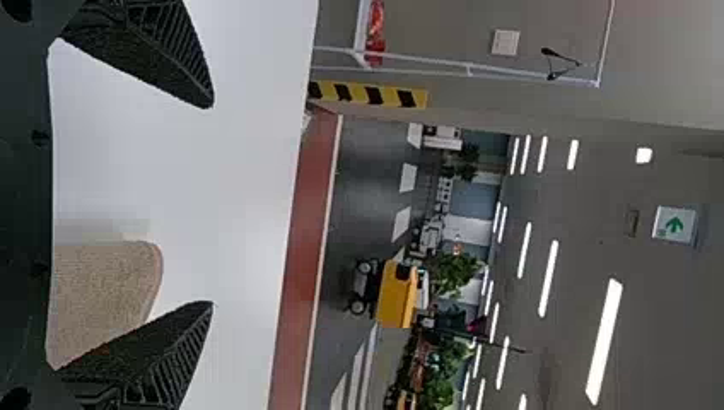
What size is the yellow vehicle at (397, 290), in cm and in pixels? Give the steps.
True span ≈ 71.7 cm
Endpoints: (392, 326), (402, 265)
Span in the image = sqrt((402 - 392)^2 + (326 - 265)^2) = 62 px
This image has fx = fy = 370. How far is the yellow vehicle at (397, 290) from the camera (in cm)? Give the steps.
Depth = focal length * true span / span in the image = 370 * 71.7 / 62 = 427.9 cm
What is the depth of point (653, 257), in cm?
308.6
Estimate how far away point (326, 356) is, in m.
4.074
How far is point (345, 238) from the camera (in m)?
4.149
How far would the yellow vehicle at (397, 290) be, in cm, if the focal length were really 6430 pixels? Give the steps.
Depth = focal length * true span / span in the image = 6430 * 71.7 / 62 = 7436.0 cm
